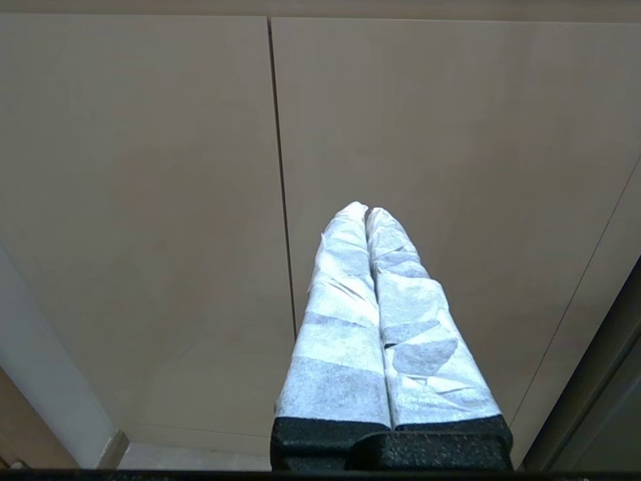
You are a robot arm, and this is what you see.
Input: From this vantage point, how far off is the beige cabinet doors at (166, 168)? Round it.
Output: I'd say 57 centimeters.
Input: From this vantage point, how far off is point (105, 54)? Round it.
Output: I'd say 49 centimeters.
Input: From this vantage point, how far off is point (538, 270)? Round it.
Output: I'd say 59 centimeters.
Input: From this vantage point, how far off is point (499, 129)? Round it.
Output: I'd say 48 centimeters.
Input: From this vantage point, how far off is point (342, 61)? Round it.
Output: I'd say 46 centimeters.
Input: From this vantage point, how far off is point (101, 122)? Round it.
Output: I'd say 54 centimeters.
